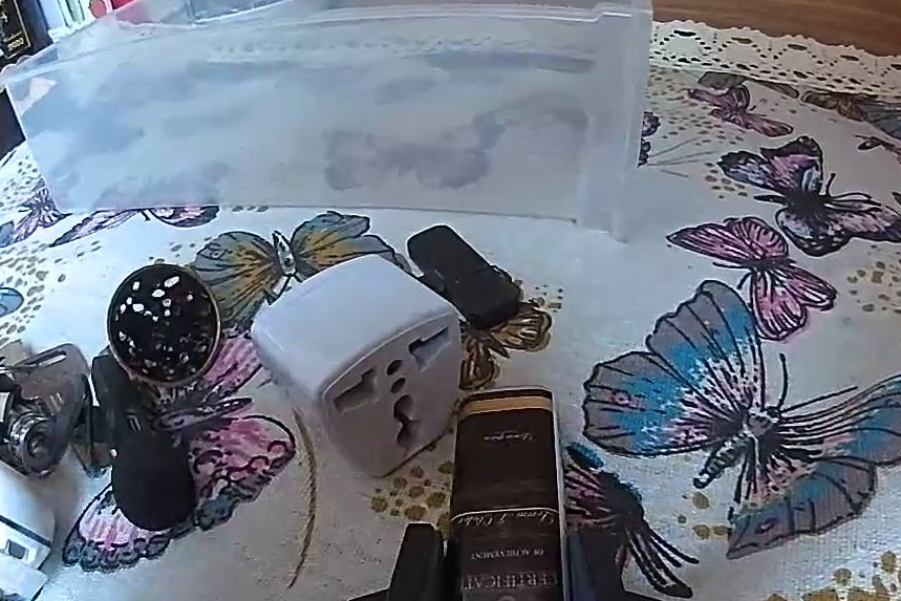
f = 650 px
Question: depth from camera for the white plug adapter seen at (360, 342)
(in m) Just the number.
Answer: 0.121

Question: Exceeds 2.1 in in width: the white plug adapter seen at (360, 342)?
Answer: No.

